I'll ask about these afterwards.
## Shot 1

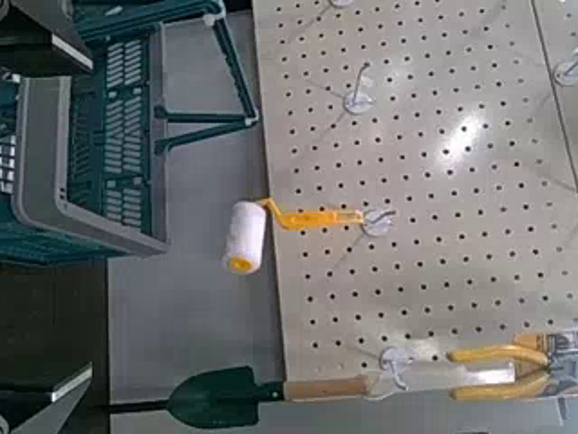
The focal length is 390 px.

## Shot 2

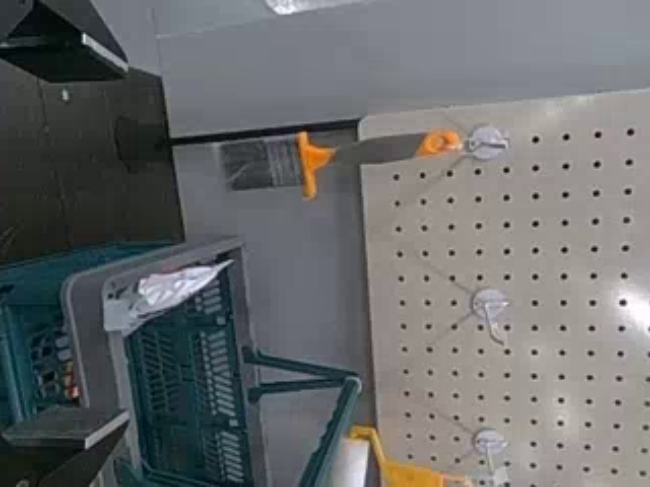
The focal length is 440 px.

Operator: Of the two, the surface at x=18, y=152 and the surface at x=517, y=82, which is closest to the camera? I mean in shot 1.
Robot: surface at x=18, y=152
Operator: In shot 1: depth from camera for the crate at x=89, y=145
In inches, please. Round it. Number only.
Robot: 18
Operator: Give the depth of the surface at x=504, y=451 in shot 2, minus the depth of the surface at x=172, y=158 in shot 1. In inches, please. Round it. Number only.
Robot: -4
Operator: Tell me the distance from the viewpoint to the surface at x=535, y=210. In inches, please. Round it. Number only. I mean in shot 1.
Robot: 20
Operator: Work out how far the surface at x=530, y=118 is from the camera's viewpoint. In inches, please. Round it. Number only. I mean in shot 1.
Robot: 21
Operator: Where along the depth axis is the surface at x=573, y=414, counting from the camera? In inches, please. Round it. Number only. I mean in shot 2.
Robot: 19
